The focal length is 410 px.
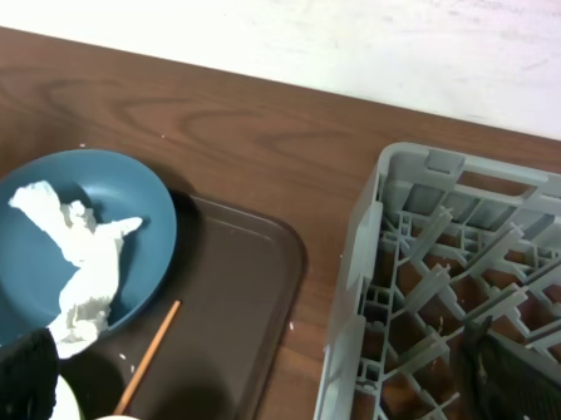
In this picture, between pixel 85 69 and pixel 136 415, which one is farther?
pixel 85 69

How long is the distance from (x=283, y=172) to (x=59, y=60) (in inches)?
14.35

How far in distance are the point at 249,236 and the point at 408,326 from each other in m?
0.169

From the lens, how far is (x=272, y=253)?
1.321 ft

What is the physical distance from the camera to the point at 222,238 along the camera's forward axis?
16.07 inches

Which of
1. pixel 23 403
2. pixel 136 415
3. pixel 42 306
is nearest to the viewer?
pixel 23 403

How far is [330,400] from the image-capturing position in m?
0.269

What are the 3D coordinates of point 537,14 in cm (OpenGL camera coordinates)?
(24.0, 18.3, -40.0)

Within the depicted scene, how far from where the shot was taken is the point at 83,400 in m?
0.318

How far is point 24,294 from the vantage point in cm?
36.1

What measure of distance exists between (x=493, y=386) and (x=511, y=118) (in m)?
0.498

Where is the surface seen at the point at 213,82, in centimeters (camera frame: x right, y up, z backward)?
(-8.9, 17.0, -53.6)

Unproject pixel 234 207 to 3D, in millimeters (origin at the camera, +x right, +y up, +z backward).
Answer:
(-49, 3, -424)

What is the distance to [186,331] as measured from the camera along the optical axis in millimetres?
356

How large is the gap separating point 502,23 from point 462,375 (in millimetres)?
423

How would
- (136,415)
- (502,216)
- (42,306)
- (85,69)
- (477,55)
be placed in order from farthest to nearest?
(85,69)
(477,55)
(502,216)
(42,306)
(136,415)

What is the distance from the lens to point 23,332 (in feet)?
1.103

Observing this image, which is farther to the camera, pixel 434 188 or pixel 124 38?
pixel 124 38

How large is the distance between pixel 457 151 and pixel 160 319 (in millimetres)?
380

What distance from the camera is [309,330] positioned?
0.366m

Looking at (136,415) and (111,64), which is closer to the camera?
(136,415)

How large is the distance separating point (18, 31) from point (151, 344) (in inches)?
20.83

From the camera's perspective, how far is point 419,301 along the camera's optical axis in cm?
34.6
